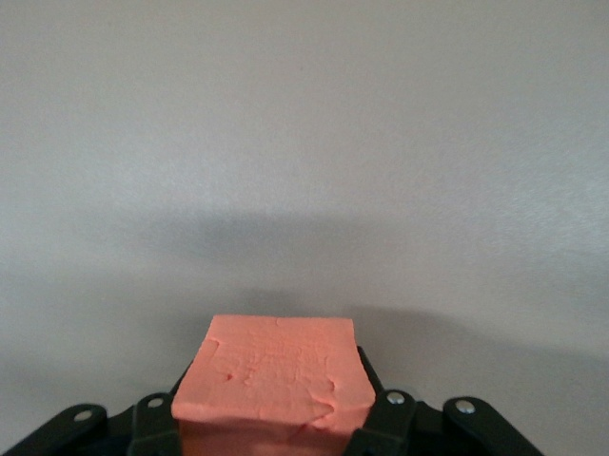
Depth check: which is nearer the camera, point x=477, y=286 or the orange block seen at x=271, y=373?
The orange block seen at x=271, y=373
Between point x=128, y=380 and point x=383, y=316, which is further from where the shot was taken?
Point x=128, y=380
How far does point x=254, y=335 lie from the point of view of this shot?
Approx. 5.7 inches
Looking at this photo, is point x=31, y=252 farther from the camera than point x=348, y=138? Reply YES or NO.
YES
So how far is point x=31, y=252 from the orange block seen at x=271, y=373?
Approx. 11.5 inches
